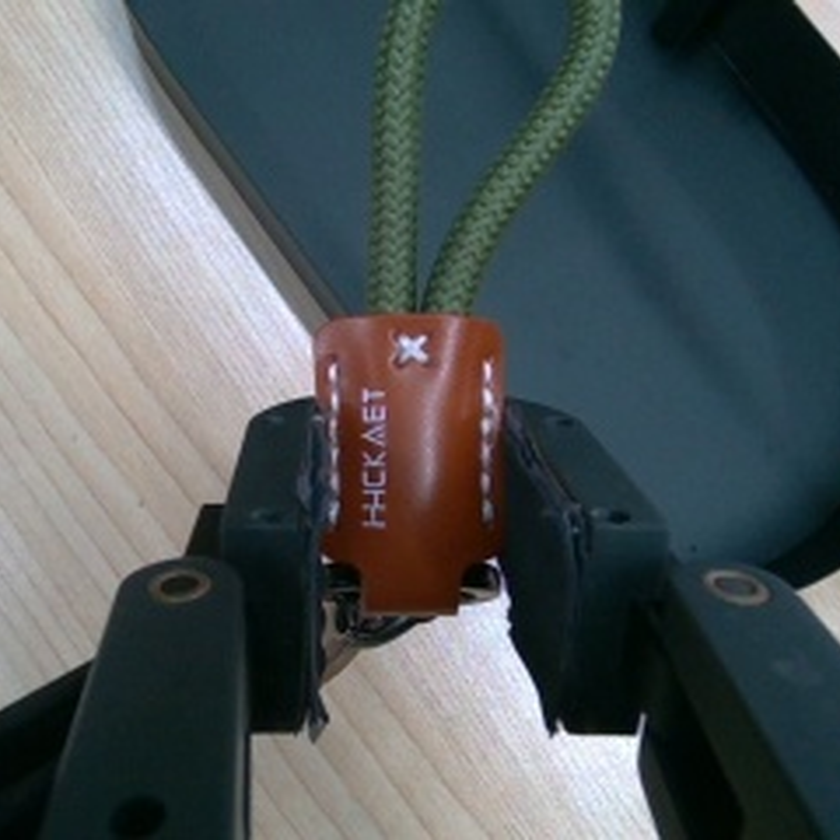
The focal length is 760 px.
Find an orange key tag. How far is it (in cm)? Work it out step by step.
Location: (411, 386)
Endpoints: (409, 316), (409, 614)
Span in the image = 614 − 316 = 298 px
Physical span ≈ 3.6 cm
Distance = focal length × physical span ÷ span in the image = 760 × 3.6 ÷ 298 = 9.2 cm
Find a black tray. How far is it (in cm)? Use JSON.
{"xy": [729, 295], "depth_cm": 22.9}
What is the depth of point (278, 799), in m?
0.205
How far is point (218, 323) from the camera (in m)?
0.221
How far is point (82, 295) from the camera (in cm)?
22.0
